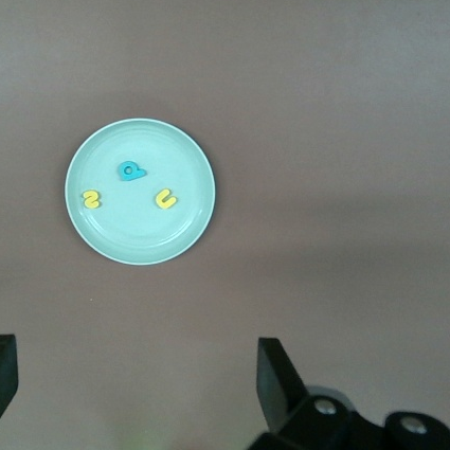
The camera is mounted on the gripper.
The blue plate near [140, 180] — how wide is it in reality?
19.9 centimeters
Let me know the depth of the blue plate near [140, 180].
56.2 centimeters
